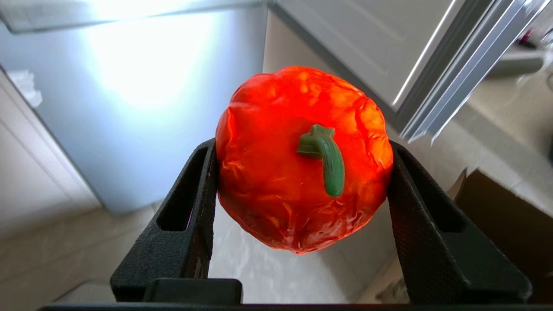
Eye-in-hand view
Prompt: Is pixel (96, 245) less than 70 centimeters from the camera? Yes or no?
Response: no

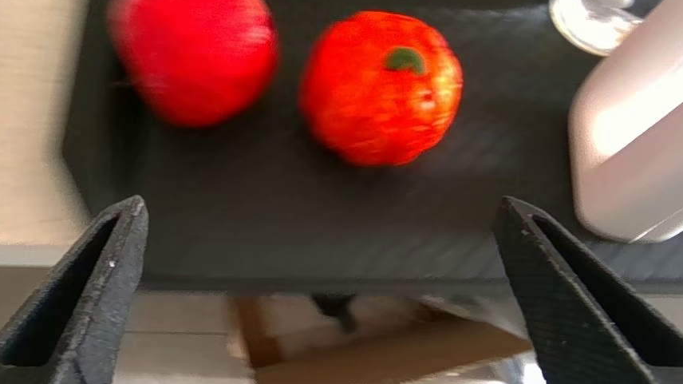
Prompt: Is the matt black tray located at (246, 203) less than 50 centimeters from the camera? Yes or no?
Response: yes

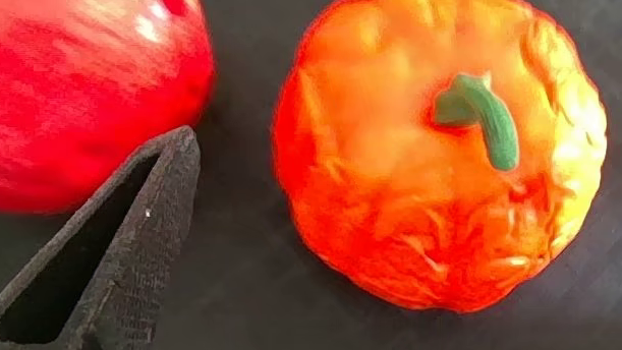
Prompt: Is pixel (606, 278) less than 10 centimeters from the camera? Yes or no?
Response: no

